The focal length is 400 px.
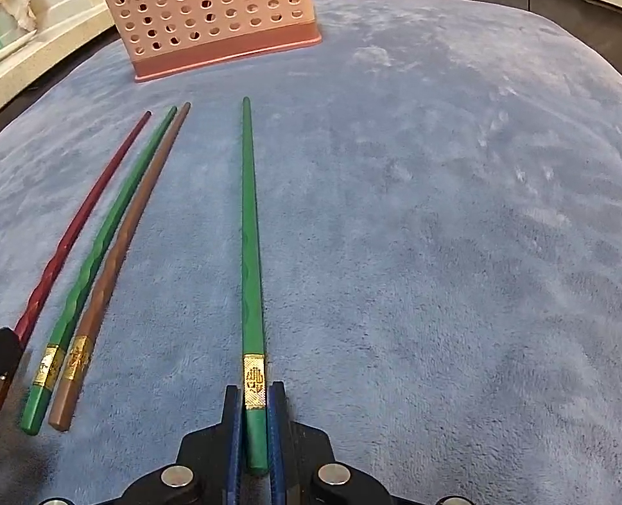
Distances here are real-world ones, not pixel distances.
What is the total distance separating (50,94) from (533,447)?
57.3cm

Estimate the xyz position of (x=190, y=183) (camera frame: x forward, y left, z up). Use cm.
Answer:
(20.6, 6.4, 3.8)

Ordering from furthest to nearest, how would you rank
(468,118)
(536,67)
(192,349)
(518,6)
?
(518,6) → (536,67) → (468,118) → (192,349)

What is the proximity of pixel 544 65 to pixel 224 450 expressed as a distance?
377 mm

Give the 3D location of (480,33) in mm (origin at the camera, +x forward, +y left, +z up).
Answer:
(342, -181, 230)

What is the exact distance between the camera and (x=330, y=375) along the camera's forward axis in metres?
0.126

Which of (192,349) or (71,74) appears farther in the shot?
(71,74)

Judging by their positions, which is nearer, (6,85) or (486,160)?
(486,160)

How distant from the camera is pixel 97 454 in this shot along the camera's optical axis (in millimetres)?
110

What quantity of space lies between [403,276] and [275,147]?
11.1 cm

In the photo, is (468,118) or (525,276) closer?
(525,276)

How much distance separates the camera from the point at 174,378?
0.129 metres

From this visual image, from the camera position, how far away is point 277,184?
0.196m

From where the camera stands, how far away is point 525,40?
0.331m

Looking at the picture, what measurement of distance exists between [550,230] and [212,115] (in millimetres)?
218

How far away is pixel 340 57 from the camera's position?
307 mm

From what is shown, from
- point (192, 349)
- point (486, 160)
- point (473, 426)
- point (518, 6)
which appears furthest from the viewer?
point (518, 6)

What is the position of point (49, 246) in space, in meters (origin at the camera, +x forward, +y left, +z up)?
(0.190, 0.146, 0.007)

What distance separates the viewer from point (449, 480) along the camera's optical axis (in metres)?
0.097

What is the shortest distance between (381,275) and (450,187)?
64 millimetres

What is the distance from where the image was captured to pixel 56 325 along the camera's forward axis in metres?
0.145

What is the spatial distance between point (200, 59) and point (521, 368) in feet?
1.161

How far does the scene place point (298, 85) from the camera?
275 mm
